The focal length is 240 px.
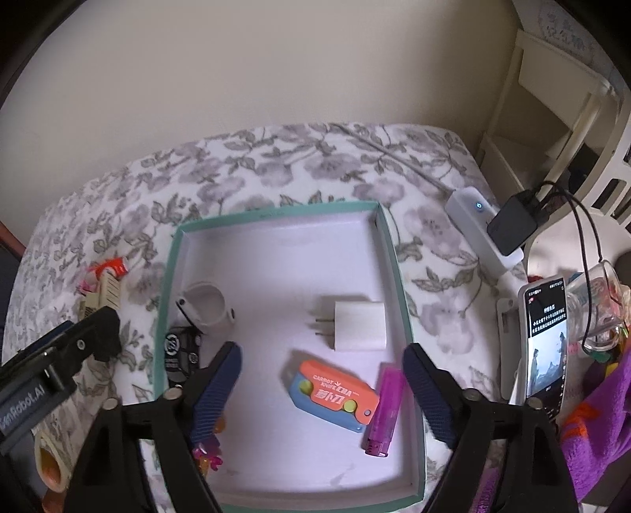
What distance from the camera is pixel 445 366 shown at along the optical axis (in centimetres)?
19.9

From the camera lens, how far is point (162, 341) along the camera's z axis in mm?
197

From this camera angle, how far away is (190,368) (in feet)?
0.616

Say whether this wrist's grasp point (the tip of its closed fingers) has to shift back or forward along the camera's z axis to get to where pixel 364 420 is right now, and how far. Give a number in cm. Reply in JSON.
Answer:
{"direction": "forward", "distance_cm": 3.5}

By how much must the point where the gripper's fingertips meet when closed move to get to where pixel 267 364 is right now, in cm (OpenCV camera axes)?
(-4.9, 4.2, 7.8)

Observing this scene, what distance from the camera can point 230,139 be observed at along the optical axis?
363 mm

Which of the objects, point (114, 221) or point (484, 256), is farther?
point (114, 221)

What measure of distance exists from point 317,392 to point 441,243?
208mm

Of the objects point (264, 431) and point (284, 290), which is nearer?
point (264, 431)

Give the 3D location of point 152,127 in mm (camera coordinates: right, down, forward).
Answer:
(-346, -312, 341)

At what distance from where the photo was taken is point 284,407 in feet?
0.625

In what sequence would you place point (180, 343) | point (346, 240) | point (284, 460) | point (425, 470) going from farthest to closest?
1. point (346, 240)
2. point (180, 343)
3. point (284, 460)
4. point (425, 470)

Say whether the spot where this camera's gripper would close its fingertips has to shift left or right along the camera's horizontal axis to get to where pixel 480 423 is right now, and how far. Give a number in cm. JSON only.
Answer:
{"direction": "right", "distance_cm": 4.6}

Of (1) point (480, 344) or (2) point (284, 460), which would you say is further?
(1) point (480, 344)

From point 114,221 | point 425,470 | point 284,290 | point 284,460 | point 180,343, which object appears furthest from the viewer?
point 114,221

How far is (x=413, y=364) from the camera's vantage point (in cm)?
9.0

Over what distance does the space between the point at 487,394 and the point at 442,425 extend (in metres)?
0.188

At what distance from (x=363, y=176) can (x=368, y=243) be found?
11.0cm

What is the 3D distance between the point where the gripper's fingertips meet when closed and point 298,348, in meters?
0.090

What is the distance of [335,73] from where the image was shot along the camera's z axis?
0.301 m

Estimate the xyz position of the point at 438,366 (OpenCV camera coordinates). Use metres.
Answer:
(0.112, 0.083, 0.200)

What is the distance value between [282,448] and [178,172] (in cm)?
42.1

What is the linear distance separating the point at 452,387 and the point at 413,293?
0.172 m

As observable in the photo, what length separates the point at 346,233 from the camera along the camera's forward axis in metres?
0.262

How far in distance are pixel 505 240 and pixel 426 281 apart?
104 millimetres

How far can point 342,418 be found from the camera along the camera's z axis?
169 millimetres

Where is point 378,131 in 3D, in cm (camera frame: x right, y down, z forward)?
(10.0, -25.1, 35.3)
